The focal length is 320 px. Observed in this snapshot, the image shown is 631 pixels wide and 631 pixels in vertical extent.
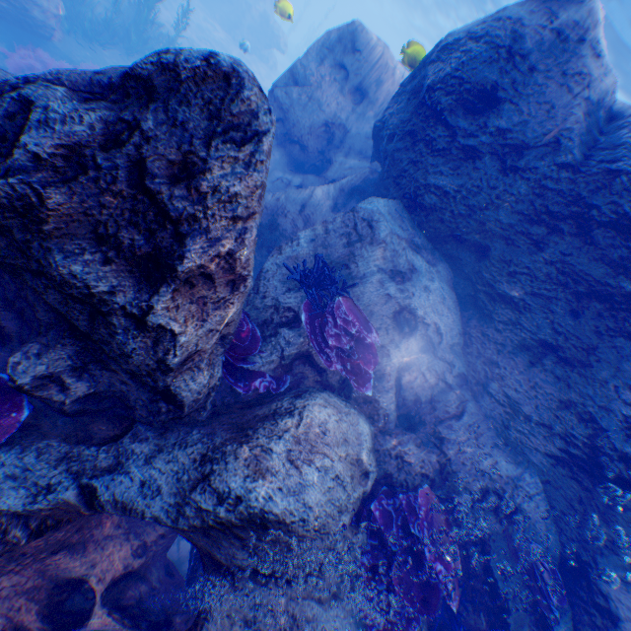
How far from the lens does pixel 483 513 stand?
457 centimetres

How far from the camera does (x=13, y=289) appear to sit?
10.0 ft

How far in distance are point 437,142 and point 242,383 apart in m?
5.09

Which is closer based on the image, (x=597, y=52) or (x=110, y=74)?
(x=110, y=74)

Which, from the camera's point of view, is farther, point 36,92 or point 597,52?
point 597,52

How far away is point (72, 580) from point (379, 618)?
3291 millimetres

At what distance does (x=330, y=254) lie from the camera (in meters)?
5.54

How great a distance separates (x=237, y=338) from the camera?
4211 millimetres

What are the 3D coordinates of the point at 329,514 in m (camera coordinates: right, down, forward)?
(0.14, 1.99, 3.16)

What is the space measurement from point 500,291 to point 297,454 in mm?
4163

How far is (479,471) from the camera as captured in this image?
15.0 ft

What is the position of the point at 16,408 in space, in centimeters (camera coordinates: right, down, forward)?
(-271, 84, 286)

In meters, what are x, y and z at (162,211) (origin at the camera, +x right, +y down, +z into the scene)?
(-1.16, -0.79, 2.39)

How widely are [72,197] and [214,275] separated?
1.10 m

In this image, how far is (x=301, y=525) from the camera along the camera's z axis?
9.77ft

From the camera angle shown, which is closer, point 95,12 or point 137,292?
point 137,292

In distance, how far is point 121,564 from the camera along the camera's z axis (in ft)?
12.1

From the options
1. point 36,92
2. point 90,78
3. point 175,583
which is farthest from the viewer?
point 175,583

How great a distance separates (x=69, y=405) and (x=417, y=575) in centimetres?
417

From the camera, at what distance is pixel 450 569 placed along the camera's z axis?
3600 millimetres

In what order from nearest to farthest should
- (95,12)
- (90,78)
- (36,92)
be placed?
(36,92), (90,78), (95,12)

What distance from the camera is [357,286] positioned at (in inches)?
210

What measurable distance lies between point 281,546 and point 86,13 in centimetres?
2145
